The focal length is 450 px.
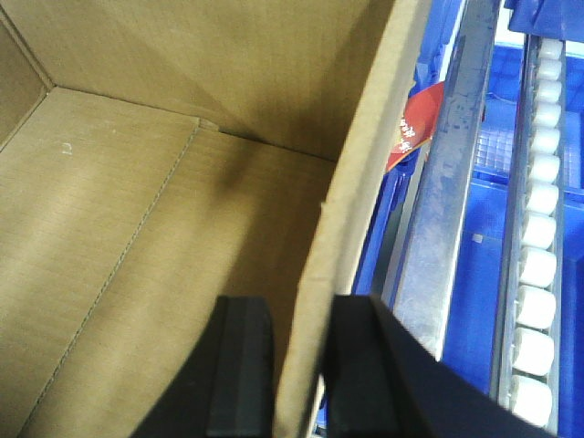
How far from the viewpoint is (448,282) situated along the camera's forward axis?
308 millimetres

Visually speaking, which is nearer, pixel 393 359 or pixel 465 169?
pixel 393 359

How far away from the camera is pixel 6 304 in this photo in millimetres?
294

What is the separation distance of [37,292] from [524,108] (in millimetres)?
477

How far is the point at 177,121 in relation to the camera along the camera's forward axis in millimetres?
356

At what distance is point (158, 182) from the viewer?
1.098ft

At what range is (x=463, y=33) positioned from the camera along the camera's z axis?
496 mm

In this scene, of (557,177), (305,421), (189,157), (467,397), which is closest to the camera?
(467,397)

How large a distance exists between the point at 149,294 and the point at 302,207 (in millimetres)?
117

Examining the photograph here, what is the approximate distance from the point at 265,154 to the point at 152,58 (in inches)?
4.01

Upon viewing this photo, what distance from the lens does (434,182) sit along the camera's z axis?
1.187ft

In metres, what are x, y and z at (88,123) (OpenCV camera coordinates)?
(-0.162, -0.064, 0.361)

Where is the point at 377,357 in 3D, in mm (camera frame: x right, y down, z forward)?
(17, 30, 88)

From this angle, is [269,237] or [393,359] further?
[269,237]

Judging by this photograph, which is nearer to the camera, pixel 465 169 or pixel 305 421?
pixel 305 421

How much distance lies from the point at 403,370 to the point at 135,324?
0.242m

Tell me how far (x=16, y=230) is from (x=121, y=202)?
0.241 feet

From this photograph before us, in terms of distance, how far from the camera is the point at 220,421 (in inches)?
2.74

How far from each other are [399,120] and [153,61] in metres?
0.232

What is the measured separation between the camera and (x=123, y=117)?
36.1 centimetres

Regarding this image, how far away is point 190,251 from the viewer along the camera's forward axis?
30.5 cm

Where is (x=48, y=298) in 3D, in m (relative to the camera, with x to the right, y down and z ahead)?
(-0.157, 0.062, 0.295)

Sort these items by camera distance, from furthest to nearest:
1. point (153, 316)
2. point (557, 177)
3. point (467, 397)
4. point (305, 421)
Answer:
1. point (557, 177)
2. point (153, 316)
3. point (305, 421)
4. point (467, 397)
